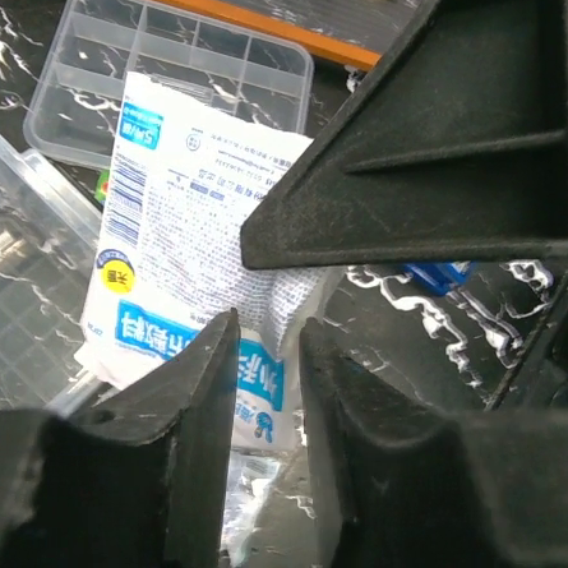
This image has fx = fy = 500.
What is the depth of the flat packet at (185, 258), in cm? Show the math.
Real span ≈ 7.4 cm
Edge pixels: (97, 242), (330, 286)
Span in the image = sqrt((330 - 97)^2 + (286 - 242)^2) = 237 px
Depth = focal length * real span / span in the image = 500 * 7.4 / 237 = 15.6 cm
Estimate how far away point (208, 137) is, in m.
0.141
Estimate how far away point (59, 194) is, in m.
0.254
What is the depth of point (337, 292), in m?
0.407
